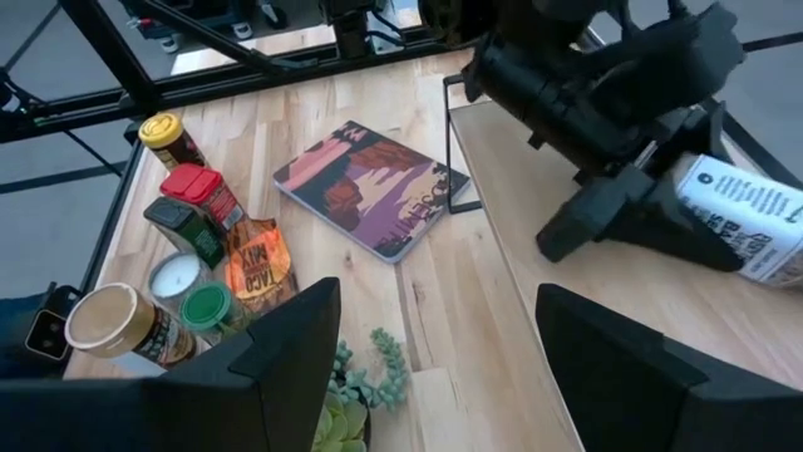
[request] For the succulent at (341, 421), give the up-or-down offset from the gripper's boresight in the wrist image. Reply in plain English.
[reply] 6.9 in down in the wrist view.
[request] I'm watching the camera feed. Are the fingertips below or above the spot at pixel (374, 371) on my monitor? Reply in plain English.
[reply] In the photo, the fingertips are above the spot at pixel (374, 371).
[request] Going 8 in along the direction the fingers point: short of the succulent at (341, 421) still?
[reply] No
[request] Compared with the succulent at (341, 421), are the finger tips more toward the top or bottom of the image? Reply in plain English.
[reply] The finger tips are closer to the top edge than the succulent at (341, 421).
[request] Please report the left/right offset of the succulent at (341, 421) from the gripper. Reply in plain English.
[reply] Probably 2.2 in to the left.
